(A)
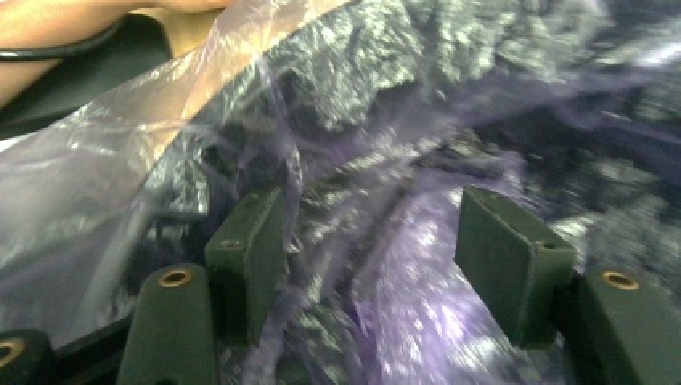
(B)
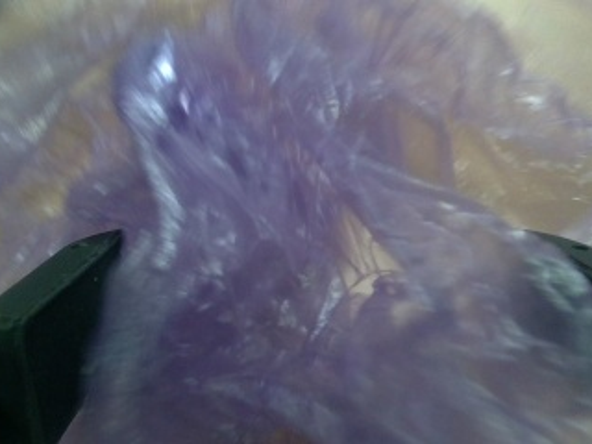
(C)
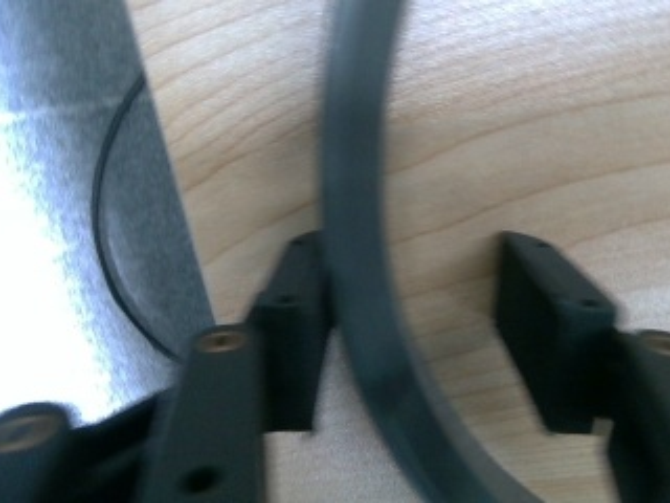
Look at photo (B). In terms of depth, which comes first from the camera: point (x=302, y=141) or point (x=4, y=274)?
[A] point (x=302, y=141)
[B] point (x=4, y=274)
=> B
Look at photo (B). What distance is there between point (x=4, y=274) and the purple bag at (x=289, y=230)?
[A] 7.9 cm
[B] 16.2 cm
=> A
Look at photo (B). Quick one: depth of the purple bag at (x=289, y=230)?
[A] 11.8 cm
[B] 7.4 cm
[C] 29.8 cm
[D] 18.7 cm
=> A
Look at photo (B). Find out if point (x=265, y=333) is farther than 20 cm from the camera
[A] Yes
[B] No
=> B
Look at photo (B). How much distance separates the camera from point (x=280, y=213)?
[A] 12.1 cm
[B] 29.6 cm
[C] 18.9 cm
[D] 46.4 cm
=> A
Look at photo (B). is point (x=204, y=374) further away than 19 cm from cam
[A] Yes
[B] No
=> B
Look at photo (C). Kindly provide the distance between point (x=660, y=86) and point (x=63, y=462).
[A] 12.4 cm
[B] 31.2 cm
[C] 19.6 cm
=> A
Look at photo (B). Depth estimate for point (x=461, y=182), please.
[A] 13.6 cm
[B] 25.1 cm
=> A
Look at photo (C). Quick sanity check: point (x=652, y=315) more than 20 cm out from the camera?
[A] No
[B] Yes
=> A
